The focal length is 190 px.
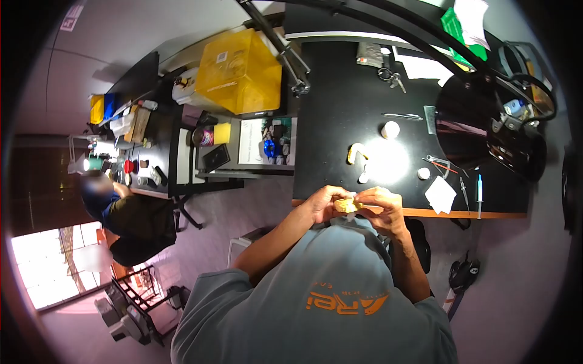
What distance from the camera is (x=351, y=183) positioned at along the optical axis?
544mm

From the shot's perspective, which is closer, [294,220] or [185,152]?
[294,220]

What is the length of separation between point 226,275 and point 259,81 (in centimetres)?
70.6

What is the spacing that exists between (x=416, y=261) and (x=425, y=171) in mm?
277

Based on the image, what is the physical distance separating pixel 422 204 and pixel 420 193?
0.036 metres

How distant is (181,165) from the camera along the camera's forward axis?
846 millimetres

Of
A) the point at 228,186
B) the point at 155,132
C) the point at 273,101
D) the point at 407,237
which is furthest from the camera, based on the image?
the point at 228,186

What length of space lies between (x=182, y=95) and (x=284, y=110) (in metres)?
0.457

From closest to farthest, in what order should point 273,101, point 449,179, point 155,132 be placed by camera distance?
point 449,179, point 273,101, point 155,132

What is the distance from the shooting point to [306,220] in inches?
16.79

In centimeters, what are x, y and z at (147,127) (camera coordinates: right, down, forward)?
(-82.8, -35.2, 79.1)

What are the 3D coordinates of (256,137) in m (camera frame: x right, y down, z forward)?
(-0.162, -0.232, 0.814)

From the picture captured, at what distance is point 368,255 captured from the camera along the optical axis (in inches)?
14.02

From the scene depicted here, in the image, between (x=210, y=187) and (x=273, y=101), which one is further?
(x=210, y=187)

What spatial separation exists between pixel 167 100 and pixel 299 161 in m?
0.812

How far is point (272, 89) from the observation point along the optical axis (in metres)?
0.665

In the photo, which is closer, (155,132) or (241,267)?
(241,267)

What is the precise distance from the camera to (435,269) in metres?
1.160

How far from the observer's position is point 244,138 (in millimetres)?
831

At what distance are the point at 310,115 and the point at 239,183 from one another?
3.488 feet

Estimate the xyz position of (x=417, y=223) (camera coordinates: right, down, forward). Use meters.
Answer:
(0.721, 0.201, 0.885)

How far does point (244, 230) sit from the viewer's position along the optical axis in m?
1.518

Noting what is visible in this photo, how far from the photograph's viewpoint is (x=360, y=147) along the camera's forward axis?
527 mm
